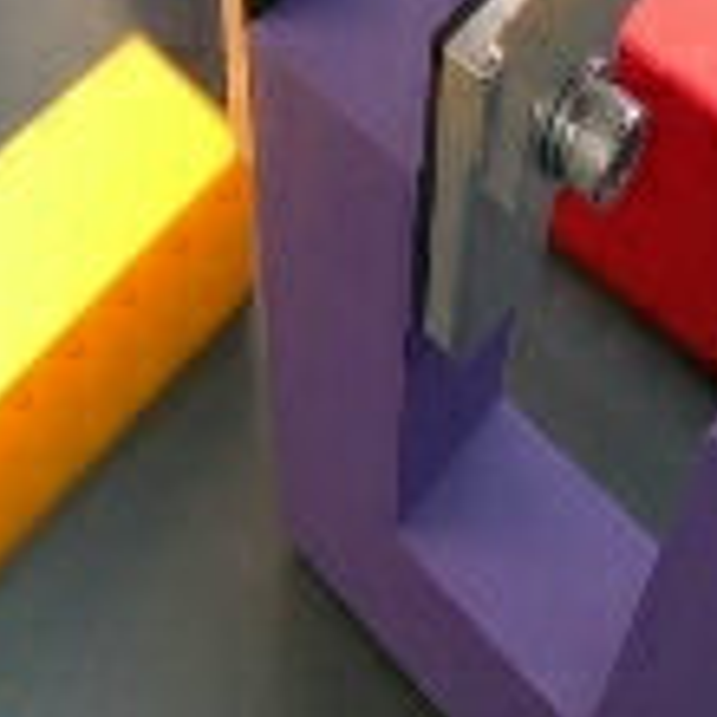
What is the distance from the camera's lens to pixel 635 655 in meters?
0.14

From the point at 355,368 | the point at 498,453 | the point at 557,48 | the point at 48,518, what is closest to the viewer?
the point at 557,48

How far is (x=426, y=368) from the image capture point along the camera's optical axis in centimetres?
16.2

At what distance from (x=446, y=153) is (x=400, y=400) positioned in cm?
4.2

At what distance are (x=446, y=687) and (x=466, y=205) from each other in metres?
0.09

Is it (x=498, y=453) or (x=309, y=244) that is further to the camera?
(x=498, y=453)

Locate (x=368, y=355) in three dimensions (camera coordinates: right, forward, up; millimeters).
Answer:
(1, 160, 0)

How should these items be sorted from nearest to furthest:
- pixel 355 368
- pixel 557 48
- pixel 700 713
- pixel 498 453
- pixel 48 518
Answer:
pixel 557 48 → pixel 700 713 → pixel 355 368 → pixel 498 453 → pixel 48 518

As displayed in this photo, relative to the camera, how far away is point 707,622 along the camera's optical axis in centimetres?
12.8

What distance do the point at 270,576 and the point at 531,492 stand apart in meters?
0.06

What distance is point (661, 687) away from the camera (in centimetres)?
14.2

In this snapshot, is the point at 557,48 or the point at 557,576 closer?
the point at 557,48

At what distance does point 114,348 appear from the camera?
0.21 meters

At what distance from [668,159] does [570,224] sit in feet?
0.11

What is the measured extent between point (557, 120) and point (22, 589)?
0.14 m

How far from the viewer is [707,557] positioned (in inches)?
4.79

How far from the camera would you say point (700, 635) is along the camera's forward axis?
0.13 metres

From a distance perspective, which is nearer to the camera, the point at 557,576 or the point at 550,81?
the point at 550,81

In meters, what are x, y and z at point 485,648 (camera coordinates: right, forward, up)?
(0.022, 0.177, -0.038)

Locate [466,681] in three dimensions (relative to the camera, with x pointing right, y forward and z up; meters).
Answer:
(0.020, 0.187, -0.045)

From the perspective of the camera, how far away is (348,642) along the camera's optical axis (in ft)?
0.68

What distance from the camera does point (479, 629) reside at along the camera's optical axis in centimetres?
17.6

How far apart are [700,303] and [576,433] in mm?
35
